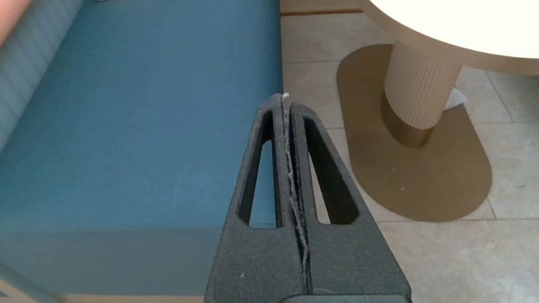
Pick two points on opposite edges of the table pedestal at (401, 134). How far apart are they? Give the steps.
Physical size ≈ 39.5 cm
Opposite edges: (349, 144), (470, 122)
Size in pixels = √((470 - 349)² + (144 - 122)²) = 123 px
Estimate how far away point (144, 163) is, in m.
0.66
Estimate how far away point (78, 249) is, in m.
0.65
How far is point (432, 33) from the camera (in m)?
0.37
